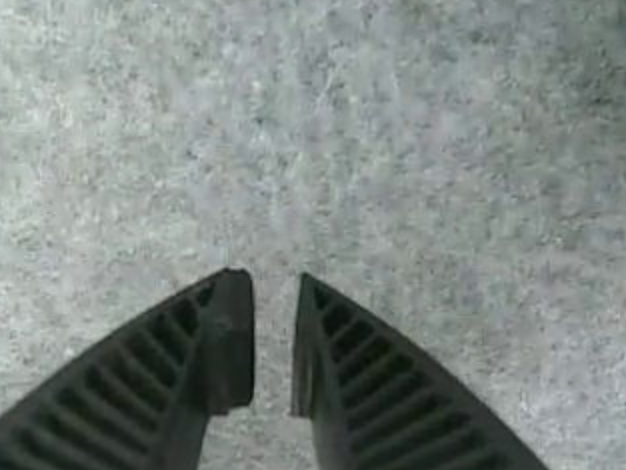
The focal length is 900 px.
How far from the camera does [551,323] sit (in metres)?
0.249

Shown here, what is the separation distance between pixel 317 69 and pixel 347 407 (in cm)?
12.5

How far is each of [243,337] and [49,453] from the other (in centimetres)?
3.6

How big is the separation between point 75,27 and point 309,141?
63 millimetres

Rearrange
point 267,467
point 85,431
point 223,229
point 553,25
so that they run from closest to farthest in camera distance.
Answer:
point 85,431 → point 553,25 → point 223,229 → point 267,467

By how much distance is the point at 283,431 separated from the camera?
0.267 meters

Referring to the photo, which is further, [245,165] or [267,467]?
[267,467]

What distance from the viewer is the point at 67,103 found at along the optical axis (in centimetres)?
22.2

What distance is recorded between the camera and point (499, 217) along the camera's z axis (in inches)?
9.24

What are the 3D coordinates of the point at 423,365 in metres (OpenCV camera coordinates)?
(0.013, 0.016, 0.112)

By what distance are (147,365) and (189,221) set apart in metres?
0.123

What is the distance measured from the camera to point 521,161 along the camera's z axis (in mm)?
228

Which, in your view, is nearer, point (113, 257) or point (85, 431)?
point (85, 431)

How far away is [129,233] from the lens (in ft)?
0.784

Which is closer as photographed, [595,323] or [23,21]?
[23,21]

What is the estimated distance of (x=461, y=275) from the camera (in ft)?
0.793

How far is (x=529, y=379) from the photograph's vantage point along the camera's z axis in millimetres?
256

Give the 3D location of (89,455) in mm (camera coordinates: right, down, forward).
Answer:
(-23, 23, 96)

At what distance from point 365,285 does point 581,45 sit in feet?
0.274

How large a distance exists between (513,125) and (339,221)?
2.01 inches

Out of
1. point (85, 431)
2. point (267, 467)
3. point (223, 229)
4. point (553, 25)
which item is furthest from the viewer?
point (267, 467)

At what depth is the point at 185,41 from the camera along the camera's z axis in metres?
0.215

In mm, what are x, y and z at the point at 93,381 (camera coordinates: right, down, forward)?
(-26, 17, 109)
